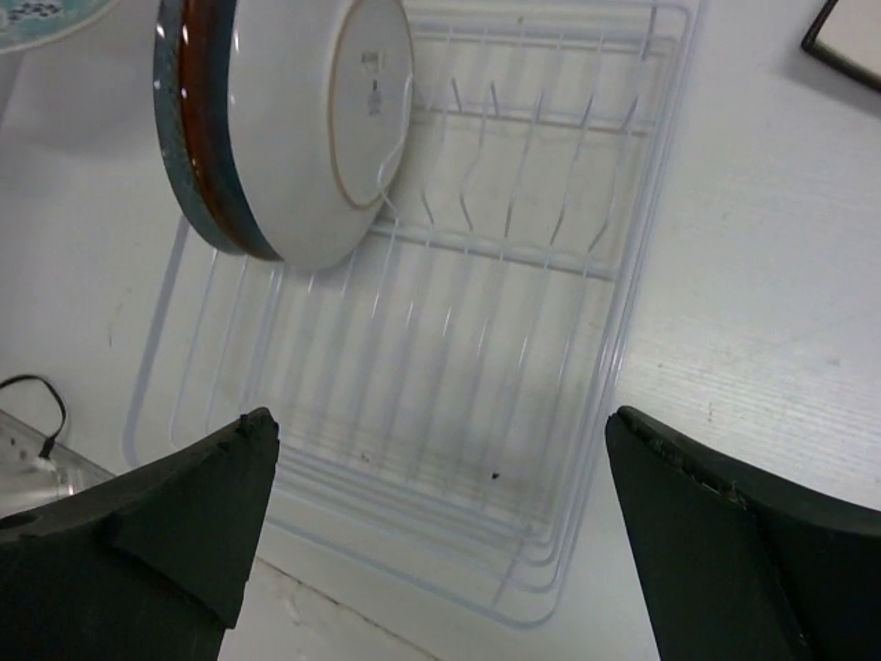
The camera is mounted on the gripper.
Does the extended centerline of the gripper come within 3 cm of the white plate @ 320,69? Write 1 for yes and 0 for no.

0

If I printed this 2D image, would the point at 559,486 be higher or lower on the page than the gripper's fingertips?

lower

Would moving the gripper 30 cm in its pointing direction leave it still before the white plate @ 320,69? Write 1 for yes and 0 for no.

0

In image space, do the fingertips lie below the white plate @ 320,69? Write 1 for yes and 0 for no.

1

